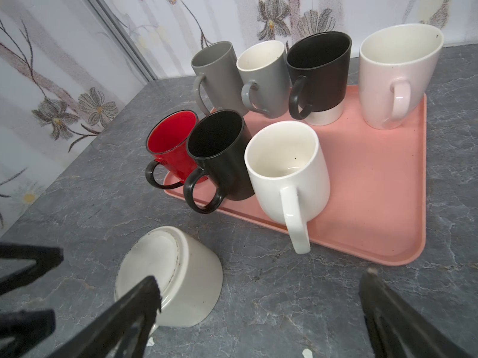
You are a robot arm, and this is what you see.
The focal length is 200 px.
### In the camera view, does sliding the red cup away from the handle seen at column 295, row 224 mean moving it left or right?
Left

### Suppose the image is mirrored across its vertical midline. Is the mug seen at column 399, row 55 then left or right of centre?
Left

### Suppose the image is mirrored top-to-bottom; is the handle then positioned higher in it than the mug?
Yes

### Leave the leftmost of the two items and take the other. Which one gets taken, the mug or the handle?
The mug

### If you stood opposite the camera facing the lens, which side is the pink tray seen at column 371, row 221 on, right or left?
Left

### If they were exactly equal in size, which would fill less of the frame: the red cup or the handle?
The red cup

